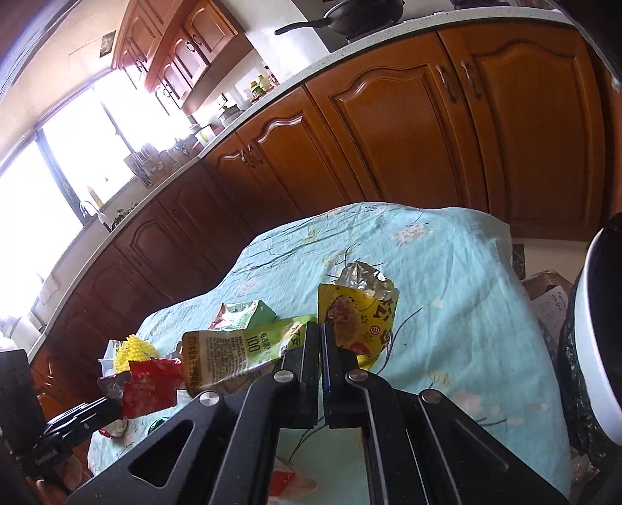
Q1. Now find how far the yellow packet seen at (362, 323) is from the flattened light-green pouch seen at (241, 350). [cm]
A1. 10.6

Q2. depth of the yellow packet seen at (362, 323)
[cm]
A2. 13.0

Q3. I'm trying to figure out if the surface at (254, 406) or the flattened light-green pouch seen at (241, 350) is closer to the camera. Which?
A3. surface at (254, 406)

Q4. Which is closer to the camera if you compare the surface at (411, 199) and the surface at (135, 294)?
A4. surface at (411, 199)

